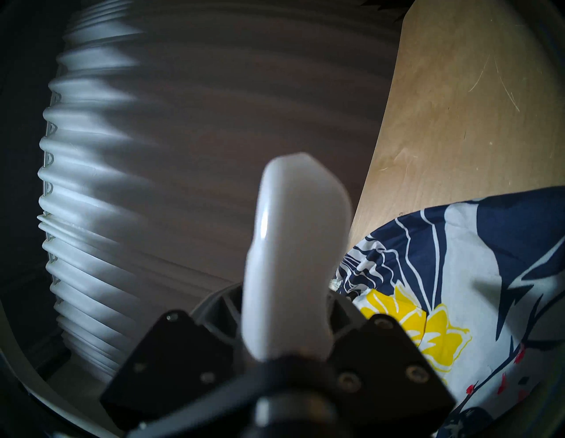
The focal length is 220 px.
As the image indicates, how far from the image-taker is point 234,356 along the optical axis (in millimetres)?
63

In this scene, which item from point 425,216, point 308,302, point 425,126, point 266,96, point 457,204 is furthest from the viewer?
point 266,96

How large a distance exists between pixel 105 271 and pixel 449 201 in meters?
1.83

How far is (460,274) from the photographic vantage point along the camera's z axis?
121mm

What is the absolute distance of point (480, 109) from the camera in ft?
0.47

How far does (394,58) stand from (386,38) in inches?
4.11

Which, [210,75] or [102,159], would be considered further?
[102,159]

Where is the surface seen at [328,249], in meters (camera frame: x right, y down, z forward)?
(0.017, 0.011, 0.074)

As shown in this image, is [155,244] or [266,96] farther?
[155,244]

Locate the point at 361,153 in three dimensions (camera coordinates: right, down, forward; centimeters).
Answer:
(39.0, -30.4, 99.3)

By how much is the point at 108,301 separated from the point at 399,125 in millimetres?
1946

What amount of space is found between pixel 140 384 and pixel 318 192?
0.08 m

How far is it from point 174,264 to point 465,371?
138.1cm

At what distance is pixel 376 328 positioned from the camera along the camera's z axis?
0.242ft

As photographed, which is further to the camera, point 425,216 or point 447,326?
point 425,216

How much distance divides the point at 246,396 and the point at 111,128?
5.251 feet

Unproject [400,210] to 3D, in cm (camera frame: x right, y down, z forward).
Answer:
(15.3, -0.8, 26.2)

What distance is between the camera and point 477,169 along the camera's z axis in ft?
0.47

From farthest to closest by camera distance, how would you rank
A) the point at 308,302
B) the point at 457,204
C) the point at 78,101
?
the point at 78,101 → the point at 457,204 → the point at 308,302

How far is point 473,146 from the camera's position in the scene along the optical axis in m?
0.15

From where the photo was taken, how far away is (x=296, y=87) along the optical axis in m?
0.96

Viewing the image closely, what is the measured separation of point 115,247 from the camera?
1.29 metres

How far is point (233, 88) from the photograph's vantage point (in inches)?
39.20
